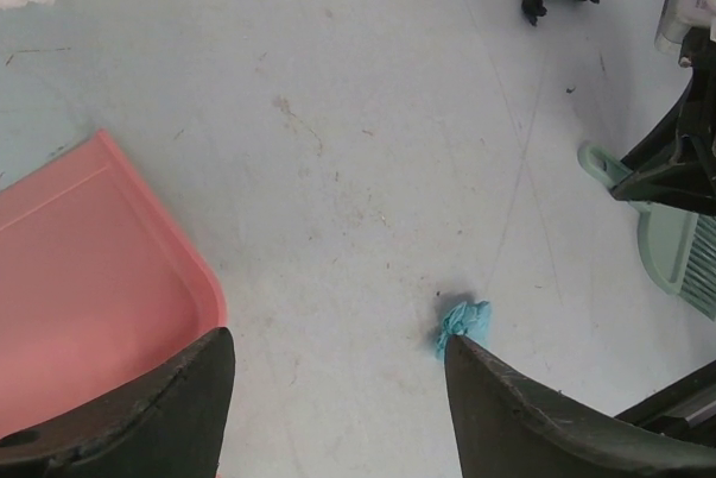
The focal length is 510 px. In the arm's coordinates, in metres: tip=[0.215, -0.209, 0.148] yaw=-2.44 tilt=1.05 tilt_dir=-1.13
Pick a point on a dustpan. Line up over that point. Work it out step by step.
Dustpan: pixel (14, 309)
Where the gripper would land: (233, 347)
Gap right in the image ≈ -0.102 m
Gap up in the image ≈ 0.018 m
Image right, in the arm's axes = (cos(yaw), sin(yaw)) = (cos(-2.44), sin(-2.44)) = (-0.764, -0.645)
Image up, in the arm's axes = (-sin(yaw), cos(yaw)) = (0.645, -0.764)
Move = gap right × image right + gap up × image up = -0.102 × (-0.764, -0.645) + 0.018 × (0.645, -0.764) = (0.090, 0.052) m
New position = tip + move = (0.215, -0.209) + (0.090, 0.052) = (0.305, -0.157) m
Length of the move = √(0.090² + 0.052²) = 0.104 m
Lined up before the move (within 0.02 m)? 0.104 ≥ 0.02, so no
